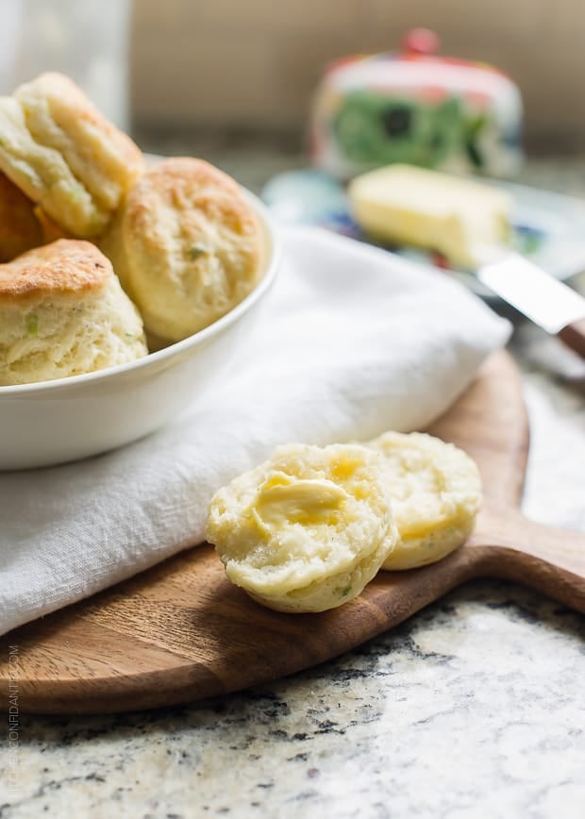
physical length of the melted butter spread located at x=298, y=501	35 millimeters
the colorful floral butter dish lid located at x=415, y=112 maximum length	134 millimeters
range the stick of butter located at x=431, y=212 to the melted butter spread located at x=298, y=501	321 millimeters
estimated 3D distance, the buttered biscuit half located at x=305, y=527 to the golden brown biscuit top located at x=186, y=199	160 millimeters
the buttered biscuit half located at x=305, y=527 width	62 millimeters
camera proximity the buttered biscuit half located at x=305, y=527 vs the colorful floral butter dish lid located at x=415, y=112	The buttered biscuit half
